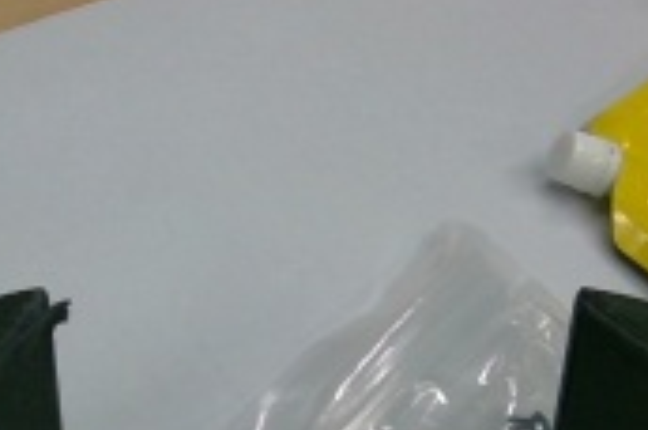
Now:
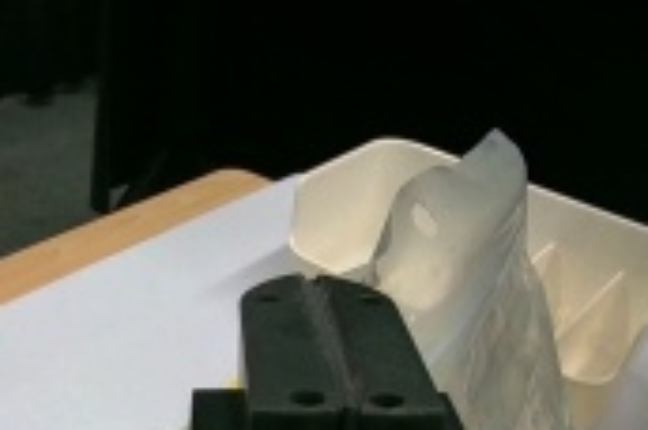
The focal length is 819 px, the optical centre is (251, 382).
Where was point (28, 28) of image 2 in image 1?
out of view
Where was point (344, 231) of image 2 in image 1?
out of view
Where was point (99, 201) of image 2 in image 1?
out of view
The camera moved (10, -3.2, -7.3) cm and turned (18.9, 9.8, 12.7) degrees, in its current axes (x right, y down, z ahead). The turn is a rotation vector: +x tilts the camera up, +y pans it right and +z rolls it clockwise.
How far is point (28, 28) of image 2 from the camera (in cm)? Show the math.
In image 1: out of view, so can't triangulate
Depth by eye ≈ 248.6 cm
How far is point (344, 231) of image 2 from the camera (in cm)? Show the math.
In image 1: out of view, so can't triangulate
Depth by eye ≈ 58.5 cm
